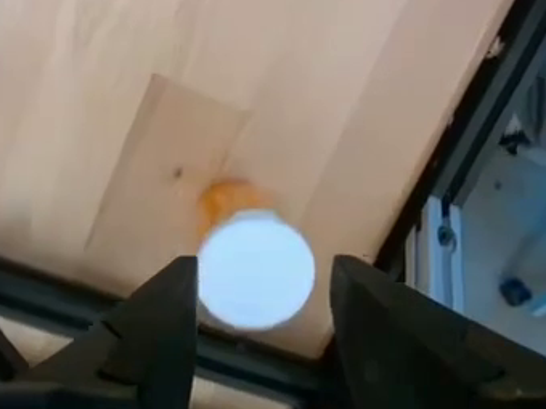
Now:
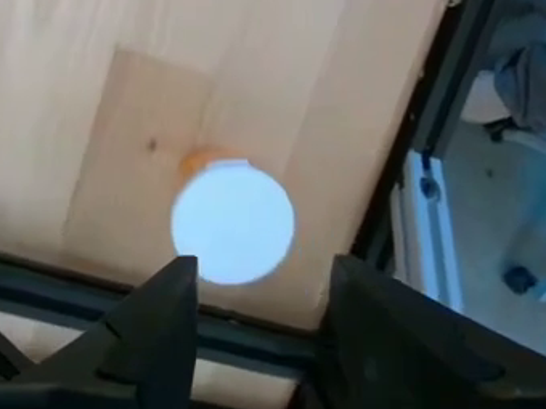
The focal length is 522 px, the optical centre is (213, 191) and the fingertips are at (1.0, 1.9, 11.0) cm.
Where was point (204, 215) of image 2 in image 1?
[227, 261]
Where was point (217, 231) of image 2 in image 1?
[237, 277]
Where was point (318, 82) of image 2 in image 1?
[348, 122]
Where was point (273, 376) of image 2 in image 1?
[273, 400]
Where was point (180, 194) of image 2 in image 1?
[205, 240]
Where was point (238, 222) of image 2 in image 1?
[259, 270]
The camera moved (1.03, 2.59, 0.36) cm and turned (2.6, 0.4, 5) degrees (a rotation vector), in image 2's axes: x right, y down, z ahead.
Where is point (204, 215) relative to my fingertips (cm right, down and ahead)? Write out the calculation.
Match in image 1: (227, 261)
Lens distortion: small
Corrected for the turn = (227, 261) rotated by (-2.6, -0.4, -5) degrees = (231, 284)
Shift in y = 284 - 215 = 69 px
Pixels from centre = 284 - 191 = 93 px
Depth = (focal length · move down - pixels from centre · move ahead) / shift = (522 · 2.59 - 93 · 0.36) / 69 = (1351.98 - 33.48) / 69 = 1318.5 / 69 = 19.1 cm
Right of the camera = (x - centre x) · depth / focal length = (204 - 213) · 19.1 / 522 = -0.3 cm
Down from the camera = (y - centre y) · depth / focal length = (215 - 191) · 19.1 / 522 = 0.9 cm
From the fingertips = (right, down, depth) - fingertips = (-0.3, 0.9, 19.1) - (1.0, 1.9, 11.0) = (-1.3, -1.0, 8.1) cm
Would closing now pinch that exact spot? no
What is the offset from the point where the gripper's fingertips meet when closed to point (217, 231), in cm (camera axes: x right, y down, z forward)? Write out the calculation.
Match in image 1: (237, 277)
Lens distortion: small
Corrected for the turn = (237, 277) rotated by (-2.6, -0.4, -5) degrees = (242, 299)
Shift in y = 299 - 231 = 68 px
Pixels from centre = 299 - 191 = 108 px
Depth = (focal length · move down - pixels from centre · move ahead) / shift = (522 · 2.59 - 108 · 0.36) / 68 = (1351.98 - 38.88) / 68 = 1313.1 / 68 = 19.3 cm
Right of the camera = (x - centre x) · depth / focal length = (217 - 213) · 19.3 / 522 = 0.1 cm
Down from the camera = (y - centre y) · depth / focal length = (231 - 191) · 19.3 / 522 = 1.5 cm
From the fingertips = (right, down, depth) - fingertips = (0.1, 1.5, 19.3) - (1.0, 1.9, 11.0) = (-0.9, -0.4, 8.3) cm
Would closing now pinch that exact spot? no
